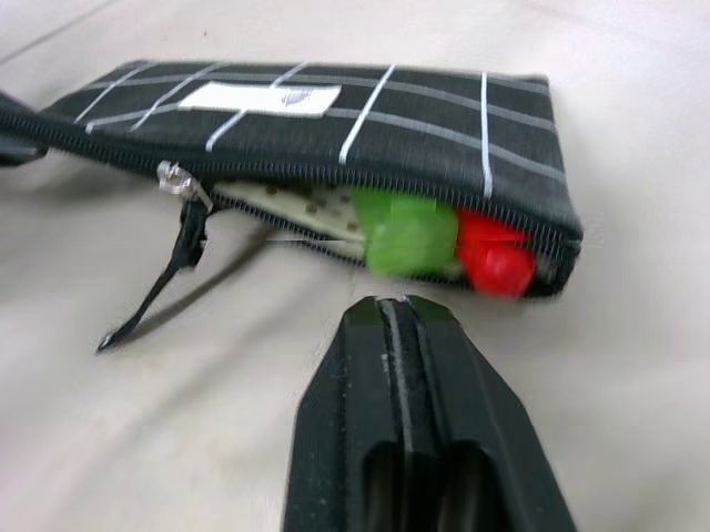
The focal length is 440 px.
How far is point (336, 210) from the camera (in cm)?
13.5
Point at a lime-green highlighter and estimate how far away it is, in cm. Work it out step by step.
Pixel: (411, 229)
Edges: (363, 232), (456, 232)
Apparent size = 456 - 363 = 93 px
True size ~ 2.6 cm
Depth = focal length * true size / apparent size = 440 * 2.6 / 93 = 12.3 cm
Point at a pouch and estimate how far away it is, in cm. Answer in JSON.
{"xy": [270, 141], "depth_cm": 12.8}
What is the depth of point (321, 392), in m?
0.064
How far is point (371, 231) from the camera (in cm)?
12.7
